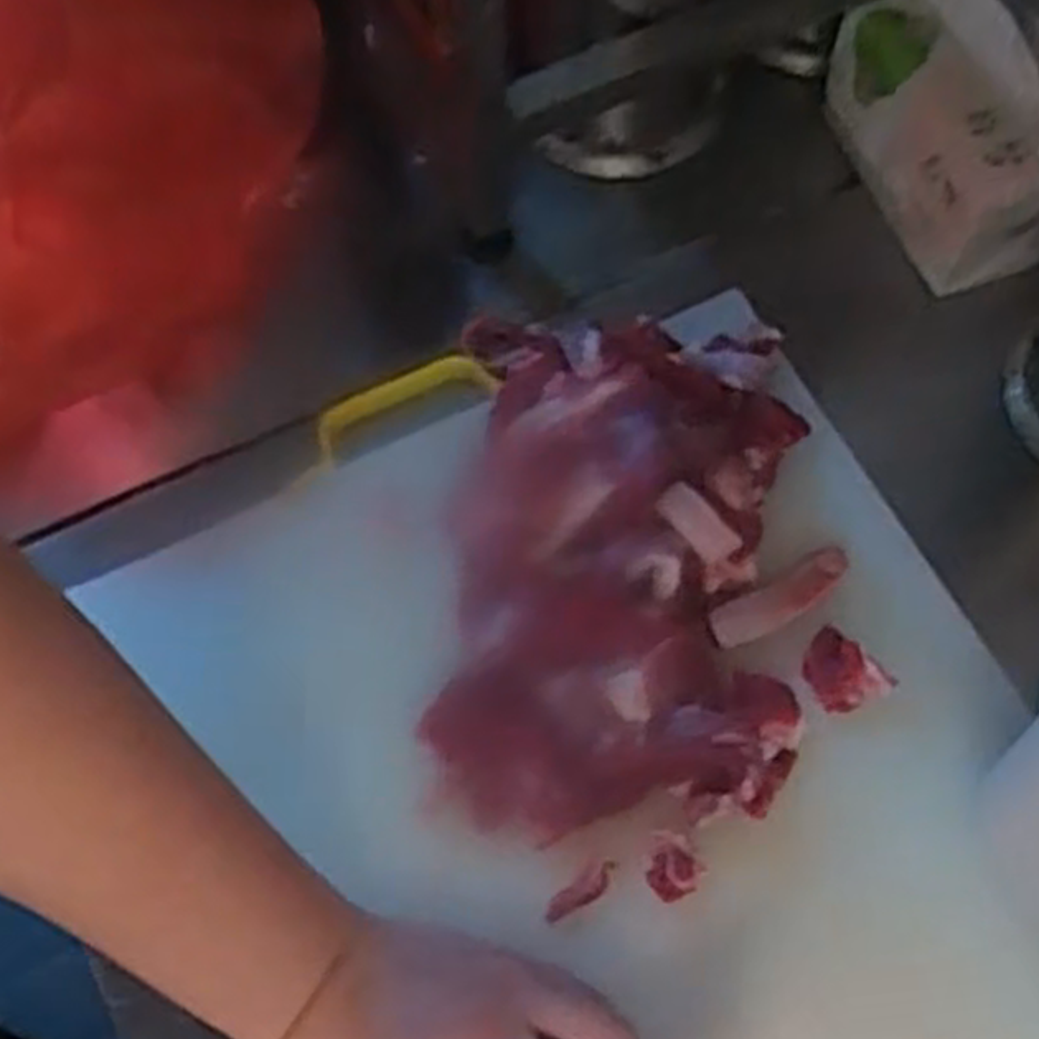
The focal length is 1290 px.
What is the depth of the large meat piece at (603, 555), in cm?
54.3
